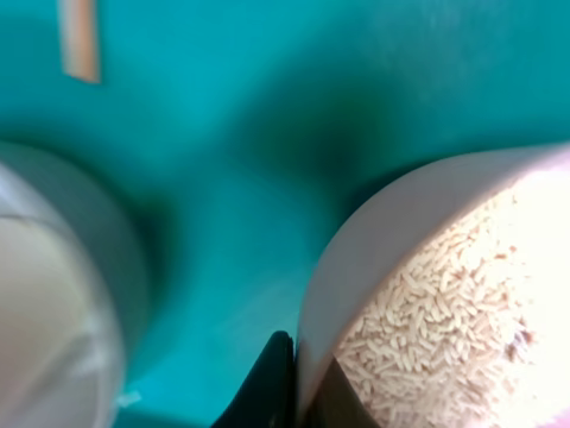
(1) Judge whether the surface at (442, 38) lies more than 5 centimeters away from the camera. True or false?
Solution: True
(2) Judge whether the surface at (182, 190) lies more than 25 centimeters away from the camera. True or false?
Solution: False
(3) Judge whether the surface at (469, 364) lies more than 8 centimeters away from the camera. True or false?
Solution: True
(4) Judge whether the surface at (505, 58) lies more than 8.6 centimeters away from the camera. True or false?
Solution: True
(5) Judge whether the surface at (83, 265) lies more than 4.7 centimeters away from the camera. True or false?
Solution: True
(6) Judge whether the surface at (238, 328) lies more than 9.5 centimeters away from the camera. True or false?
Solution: True
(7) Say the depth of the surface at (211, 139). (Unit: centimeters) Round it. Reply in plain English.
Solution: The camera is separated from the surface at (211, 139) by 14 centimeters.
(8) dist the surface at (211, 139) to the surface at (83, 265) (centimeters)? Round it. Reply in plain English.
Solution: The distance from the surface at (211, 139) to the surface at (83, 265) is 6 centimeters.
